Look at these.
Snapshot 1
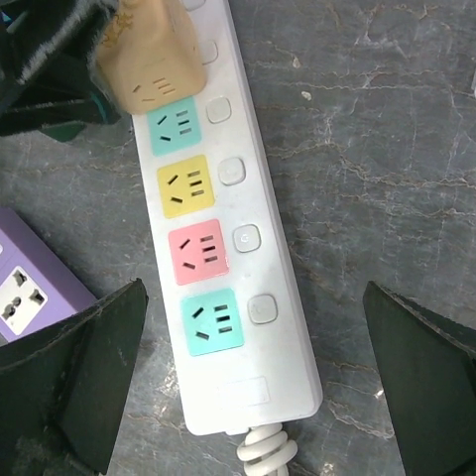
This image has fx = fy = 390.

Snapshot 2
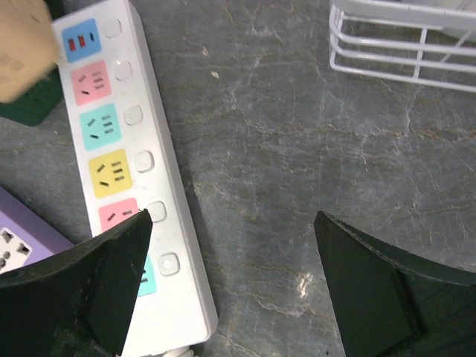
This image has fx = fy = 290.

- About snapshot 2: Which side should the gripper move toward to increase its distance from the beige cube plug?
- Right.
